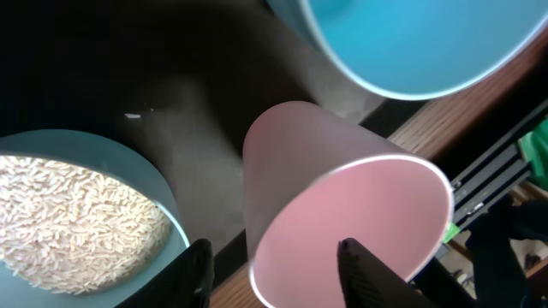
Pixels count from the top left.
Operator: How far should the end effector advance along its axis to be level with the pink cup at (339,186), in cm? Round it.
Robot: 6
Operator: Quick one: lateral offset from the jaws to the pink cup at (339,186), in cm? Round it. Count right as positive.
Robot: +4
